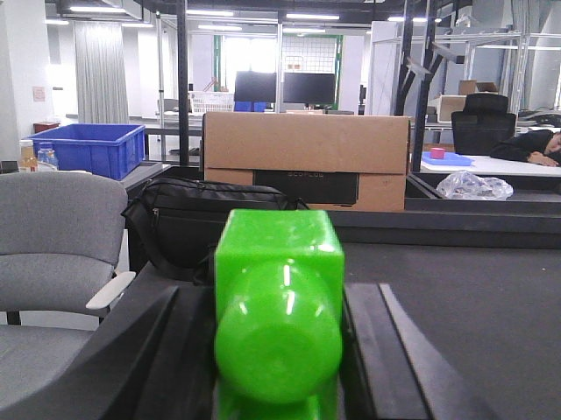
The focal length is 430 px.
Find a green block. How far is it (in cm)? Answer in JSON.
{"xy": [278, 279], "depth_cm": 8.5}
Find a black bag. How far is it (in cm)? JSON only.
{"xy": [197, 230], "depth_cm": 81.0}
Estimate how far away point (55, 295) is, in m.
1.192
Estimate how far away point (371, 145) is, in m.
0.957
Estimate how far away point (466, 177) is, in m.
1.736
